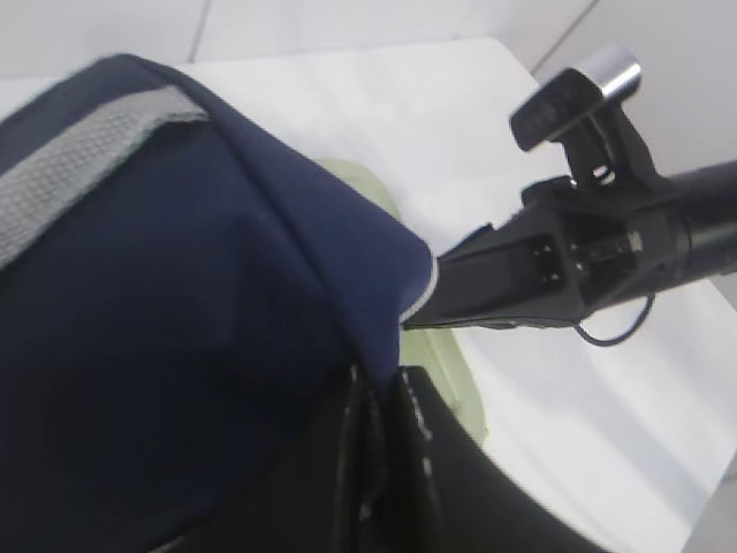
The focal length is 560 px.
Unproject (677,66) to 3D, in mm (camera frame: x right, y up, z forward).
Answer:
(426, 263, 788)

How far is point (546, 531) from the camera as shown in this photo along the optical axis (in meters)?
0.06

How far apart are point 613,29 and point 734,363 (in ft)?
1.61

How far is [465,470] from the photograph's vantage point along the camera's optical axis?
0.258 ft

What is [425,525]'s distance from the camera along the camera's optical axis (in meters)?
0.07

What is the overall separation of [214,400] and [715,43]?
0.85m

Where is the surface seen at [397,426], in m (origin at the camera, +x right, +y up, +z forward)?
(0.005, -0.029, 0.096)

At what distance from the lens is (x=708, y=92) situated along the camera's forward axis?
30.40 inches

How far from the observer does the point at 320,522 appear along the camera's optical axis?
65 millimetres

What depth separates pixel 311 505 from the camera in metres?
0.07

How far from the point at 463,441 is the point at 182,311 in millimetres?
66

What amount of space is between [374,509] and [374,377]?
0.02m

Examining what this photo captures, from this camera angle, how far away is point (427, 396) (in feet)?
0.33

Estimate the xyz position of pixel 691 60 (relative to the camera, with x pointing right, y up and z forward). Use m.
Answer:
(0.437, 0.266, 0.774)

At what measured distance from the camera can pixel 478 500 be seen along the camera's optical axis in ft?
0.23

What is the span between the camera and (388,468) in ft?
0.33
